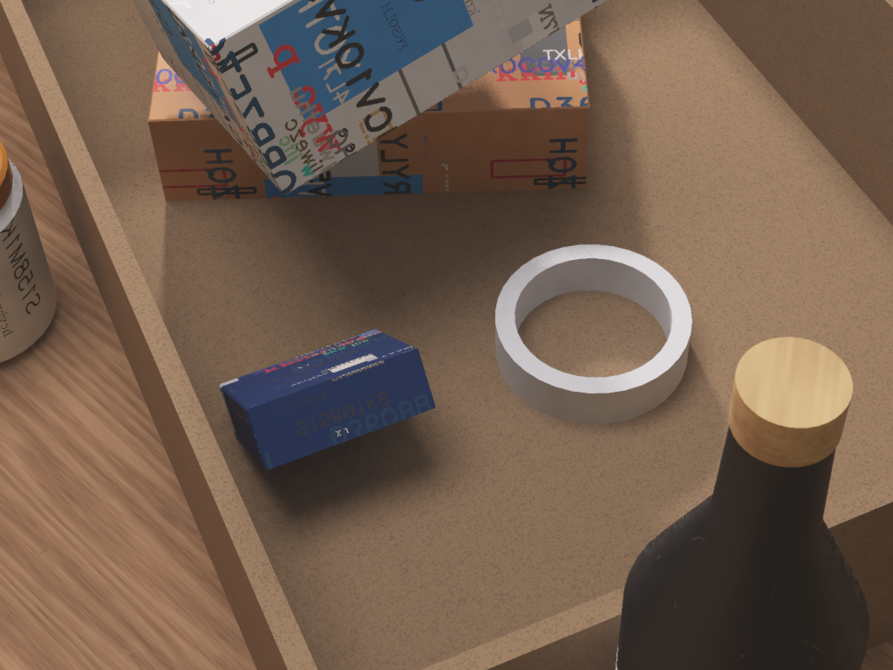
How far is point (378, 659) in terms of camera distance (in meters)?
0.719

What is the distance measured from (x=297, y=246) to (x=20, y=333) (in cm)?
14.9

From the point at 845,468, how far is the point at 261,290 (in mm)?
303

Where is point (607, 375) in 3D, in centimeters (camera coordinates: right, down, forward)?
(7.8, 2.0, 81.5)

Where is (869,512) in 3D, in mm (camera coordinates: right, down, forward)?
(157, 66, 622)

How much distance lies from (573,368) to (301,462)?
141mm

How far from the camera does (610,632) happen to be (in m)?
0.603

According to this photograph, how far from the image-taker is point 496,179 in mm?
890

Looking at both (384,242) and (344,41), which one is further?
(384,242)

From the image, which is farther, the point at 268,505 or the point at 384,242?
the point at 384,242

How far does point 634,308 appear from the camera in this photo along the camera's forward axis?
33.16 inches

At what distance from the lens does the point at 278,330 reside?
0.839 metres

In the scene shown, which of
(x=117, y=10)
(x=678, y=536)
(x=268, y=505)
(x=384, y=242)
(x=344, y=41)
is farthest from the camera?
(x=117, y=10)

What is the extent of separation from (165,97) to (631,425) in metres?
0.295

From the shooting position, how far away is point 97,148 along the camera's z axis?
928 mm

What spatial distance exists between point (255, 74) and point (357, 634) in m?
0.244

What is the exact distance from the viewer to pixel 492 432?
79.5 centimetres

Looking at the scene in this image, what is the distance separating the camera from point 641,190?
89.6 centimetres

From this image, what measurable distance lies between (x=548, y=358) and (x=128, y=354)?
20.5cm

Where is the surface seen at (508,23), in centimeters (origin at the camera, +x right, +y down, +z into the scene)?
(2.8, -13.8, 74.1)

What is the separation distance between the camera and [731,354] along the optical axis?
82.1cm

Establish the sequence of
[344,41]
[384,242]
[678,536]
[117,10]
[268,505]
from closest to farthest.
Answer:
[678,536] < [344,41] < [268,505] < [384,242] < [117,10]
